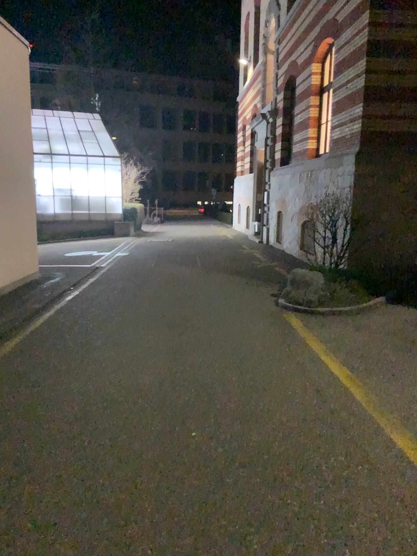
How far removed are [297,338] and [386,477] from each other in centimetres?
244

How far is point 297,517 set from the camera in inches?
87.0

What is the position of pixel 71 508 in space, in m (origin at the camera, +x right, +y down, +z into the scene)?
(-0.67, 1.17, 2.29)

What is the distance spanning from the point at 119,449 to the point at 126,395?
0.79 metres

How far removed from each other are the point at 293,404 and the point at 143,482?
1.35 metres

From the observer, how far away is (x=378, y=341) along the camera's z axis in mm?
4766

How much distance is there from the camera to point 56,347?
15.5ft

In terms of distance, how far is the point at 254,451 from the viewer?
9.12ft

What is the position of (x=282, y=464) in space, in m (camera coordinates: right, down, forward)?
(0.43, 1.10, 2.64)

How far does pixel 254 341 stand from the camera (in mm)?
4883

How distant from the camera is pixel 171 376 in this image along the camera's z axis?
398 cm

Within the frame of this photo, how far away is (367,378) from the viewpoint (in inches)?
152

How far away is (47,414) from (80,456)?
67cm

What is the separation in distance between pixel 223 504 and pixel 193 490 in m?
0.19

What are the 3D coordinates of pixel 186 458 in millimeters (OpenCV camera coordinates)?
(-123, 1098, 2721)

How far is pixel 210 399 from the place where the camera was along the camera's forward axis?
3.51 m

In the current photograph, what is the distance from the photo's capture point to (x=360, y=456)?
107 inches
